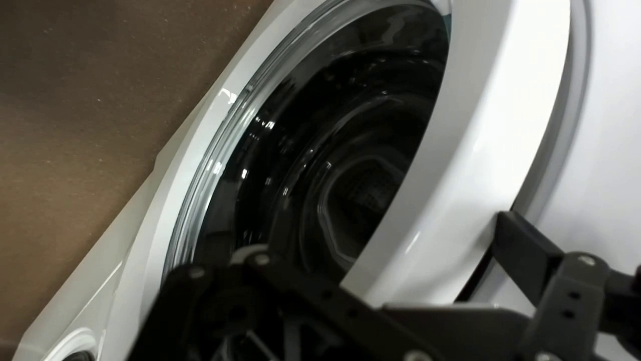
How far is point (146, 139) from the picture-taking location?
795 mm

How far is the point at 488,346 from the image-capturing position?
0.084 m

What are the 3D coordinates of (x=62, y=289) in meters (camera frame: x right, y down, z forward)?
(-0.653, 0.269, 0.921)

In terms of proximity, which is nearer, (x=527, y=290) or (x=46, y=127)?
(x=527, y=290)

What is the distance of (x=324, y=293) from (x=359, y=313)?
0.011 metres

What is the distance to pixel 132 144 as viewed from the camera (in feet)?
2.604

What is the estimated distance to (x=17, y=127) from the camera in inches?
28.09

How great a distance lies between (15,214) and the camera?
0.809 m

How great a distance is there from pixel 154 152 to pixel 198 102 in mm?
153

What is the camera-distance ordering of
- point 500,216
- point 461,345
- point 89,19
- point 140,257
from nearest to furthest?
1. point 461,345
2. point 500,216
3. point 140,257
4. point 89,19

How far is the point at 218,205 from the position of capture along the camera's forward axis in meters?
0.434

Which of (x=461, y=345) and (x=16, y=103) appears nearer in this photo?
(x=461, y=345)

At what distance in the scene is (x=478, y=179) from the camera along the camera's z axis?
15.3cm

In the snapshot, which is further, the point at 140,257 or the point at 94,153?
the point at 94,153

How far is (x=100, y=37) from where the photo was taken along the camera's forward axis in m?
0.672

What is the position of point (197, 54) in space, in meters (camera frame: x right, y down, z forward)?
(-0.253, -0.254, 0.736)

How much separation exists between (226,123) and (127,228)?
1.416ft

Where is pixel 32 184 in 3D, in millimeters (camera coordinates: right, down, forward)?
(-618, 5, 781)

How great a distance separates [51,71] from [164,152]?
0.783 feet

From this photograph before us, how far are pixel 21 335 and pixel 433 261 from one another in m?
1.278

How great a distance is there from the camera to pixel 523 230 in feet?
0.455

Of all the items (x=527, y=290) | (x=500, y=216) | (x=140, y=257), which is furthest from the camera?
(x=140, y=257)

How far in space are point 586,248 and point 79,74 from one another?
2.682 feet
